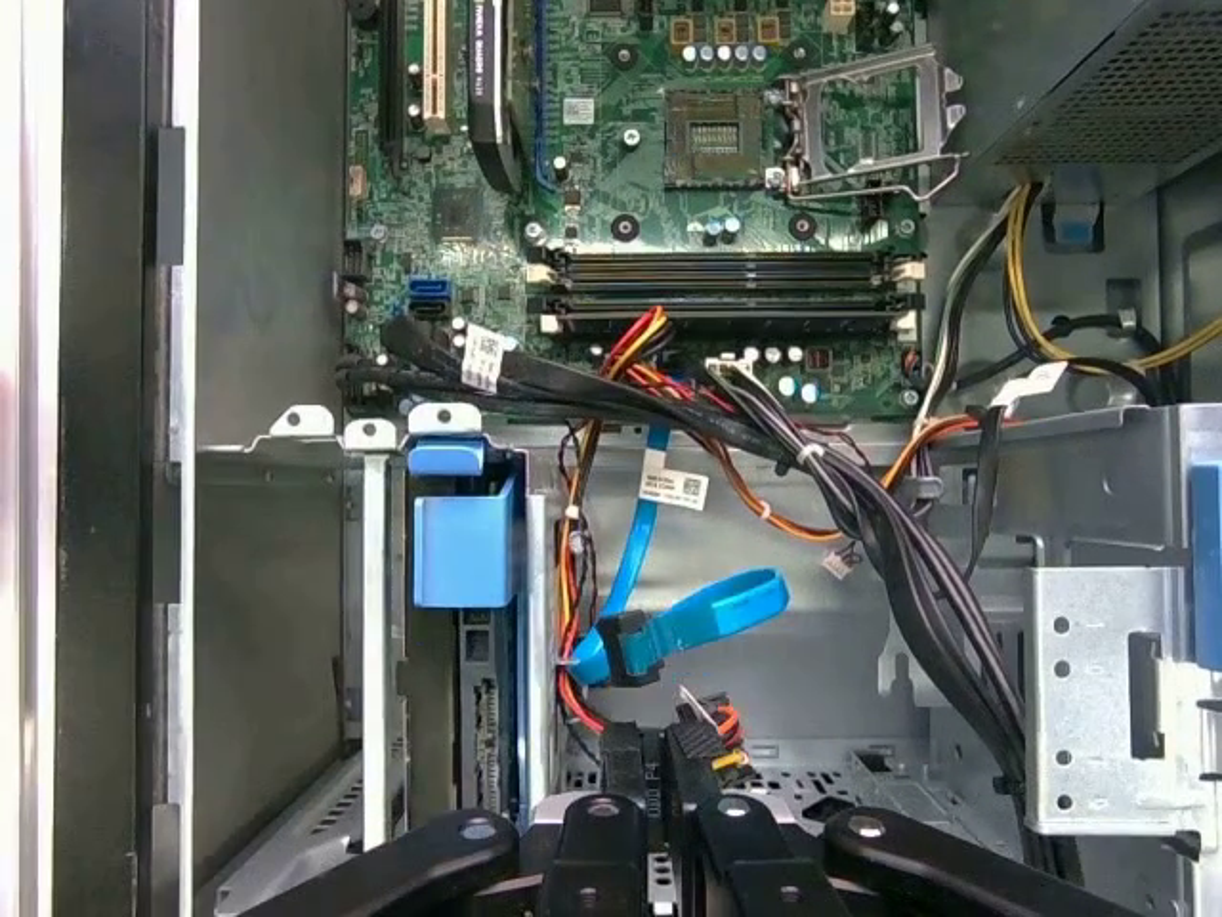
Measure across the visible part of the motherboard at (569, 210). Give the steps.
Physical size ≈ 24.4 cm
Edge pixels: (346, 210), (919, 210)
Size in pixels = 919 - 346 = 573 px
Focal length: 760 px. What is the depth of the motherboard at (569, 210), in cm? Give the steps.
Distance from the camera = focal length * physical size / size in pixels = 760 * 24.4 / 573 = 32.4 cm
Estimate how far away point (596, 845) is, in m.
0.102
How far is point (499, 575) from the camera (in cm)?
17.9
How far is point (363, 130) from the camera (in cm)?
32.5
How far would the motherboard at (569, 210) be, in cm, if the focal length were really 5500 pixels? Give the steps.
Distance from the camera = focal length * physical size / size in pixels = 5500 * 24.4 / 573 = 234.2 cm
